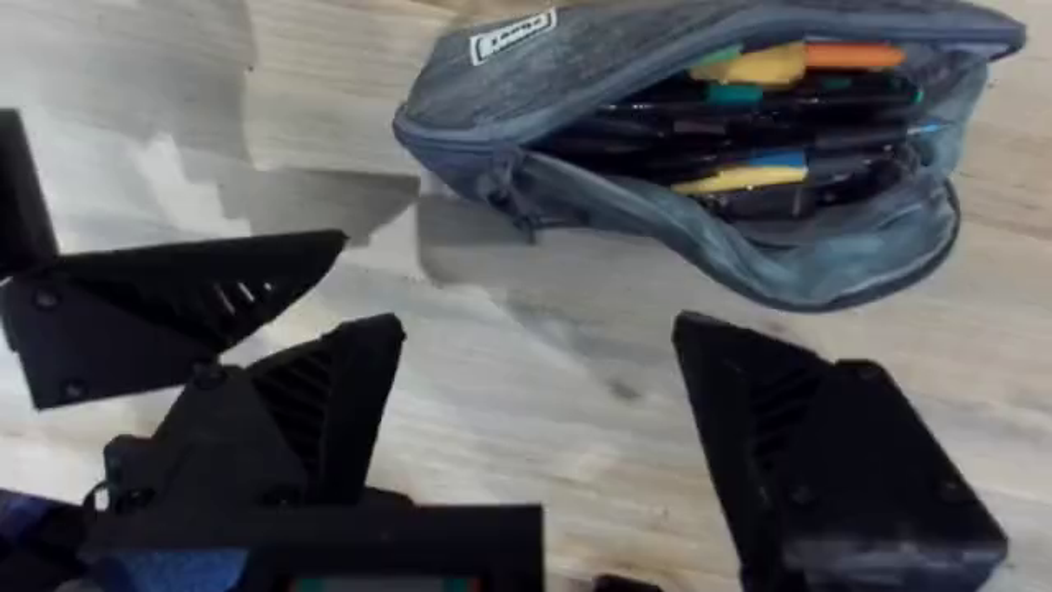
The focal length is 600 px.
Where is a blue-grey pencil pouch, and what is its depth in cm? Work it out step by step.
Position in the image: (691, 157)
Opposite edges: (411, 156), (960, 156)
Apparent size = 960 − 411 = 549 px
Actual size ≈ 22.5 cm
Distance from the camera = focal length × actual size / apparent size = 600 × 22.5 / 549 = 24.6 cm
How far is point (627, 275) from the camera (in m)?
0.319
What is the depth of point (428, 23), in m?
0.281
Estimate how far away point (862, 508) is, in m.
0.105
